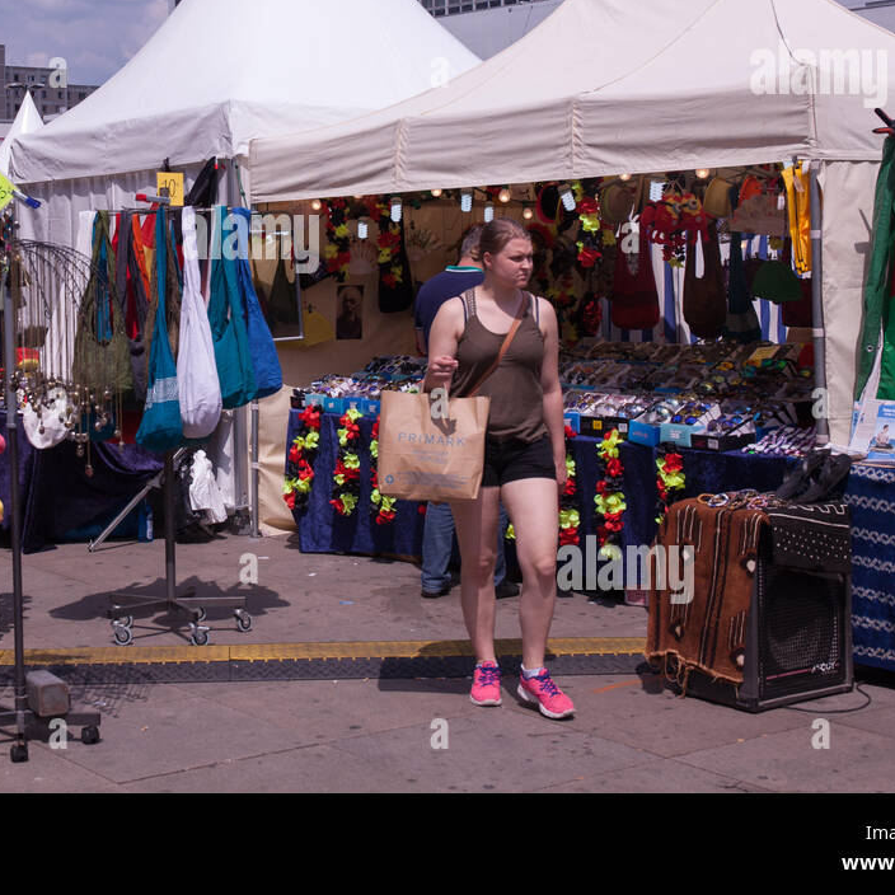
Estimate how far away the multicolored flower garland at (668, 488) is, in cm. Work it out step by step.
Opposite edges: (658, 452), (661, 525)
Physical span ≈ 35.4 cm
Span in the image = √((661 - 658)² + (525 - 452)²) = 73 px
Focal length ≈ 1440 px
Depth = focal length · physical span / span in the image = 1440 · 35.4 / 73 = 698.3 cm
